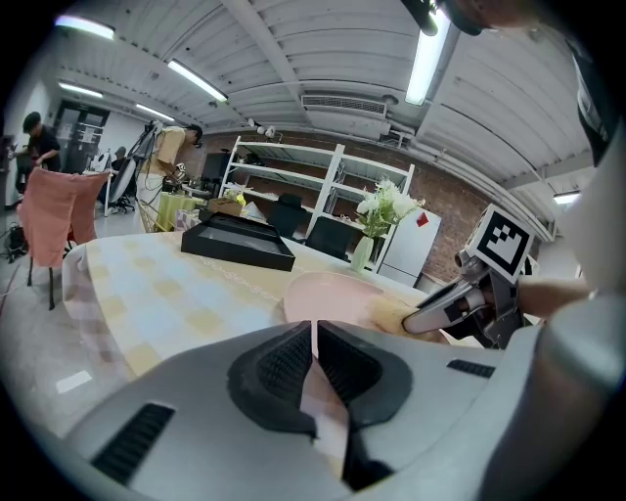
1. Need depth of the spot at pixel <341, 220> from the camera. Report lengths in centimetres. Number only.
186
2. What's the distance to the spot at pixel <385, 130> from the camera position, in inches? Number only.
68
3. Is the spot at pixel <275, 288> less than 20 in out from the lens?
yes
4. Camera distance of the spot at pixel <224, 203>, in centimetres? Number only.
85
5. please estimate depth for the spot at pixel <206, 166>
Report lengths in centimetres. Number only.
279
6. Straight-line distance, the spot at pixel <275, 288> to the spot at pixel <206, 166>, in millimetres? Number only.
4071
